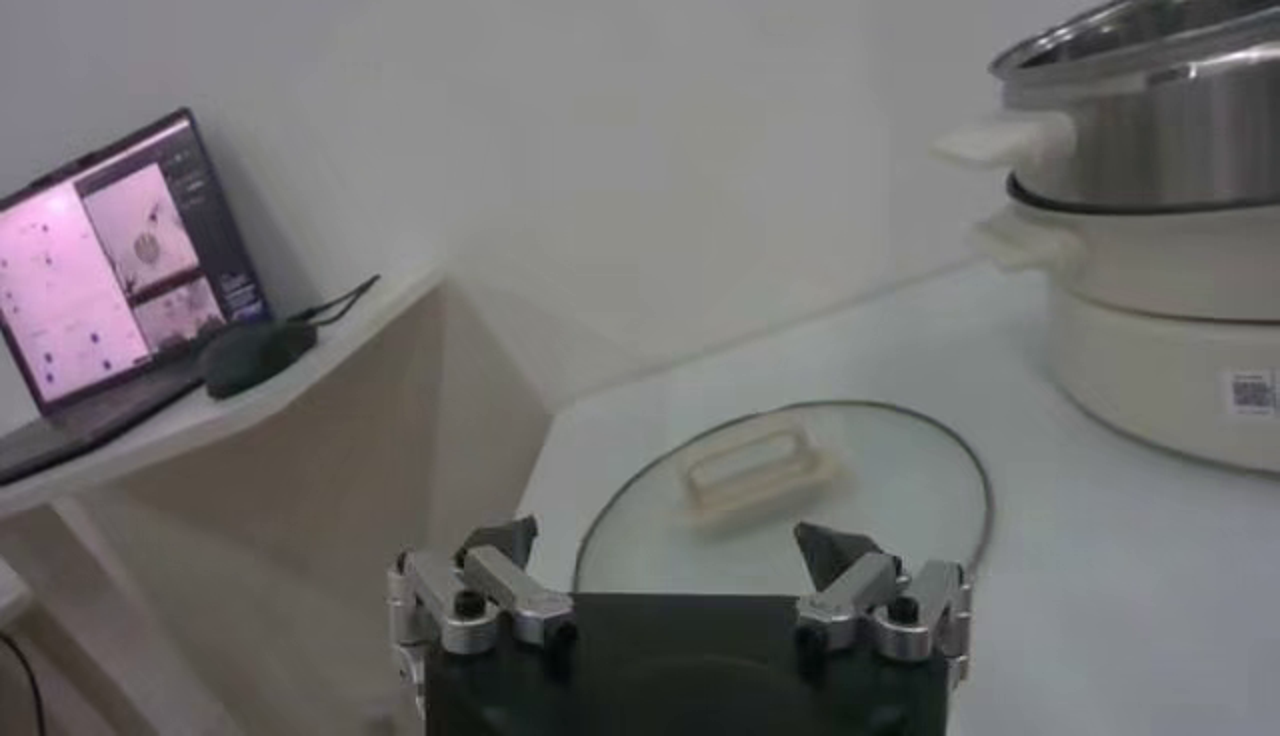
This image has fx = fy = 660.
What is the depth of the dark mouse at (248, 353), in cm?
49.4
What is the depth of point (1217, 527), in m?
0.317
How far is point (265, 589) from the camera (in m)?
0.955
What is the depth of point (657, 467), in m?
0.559
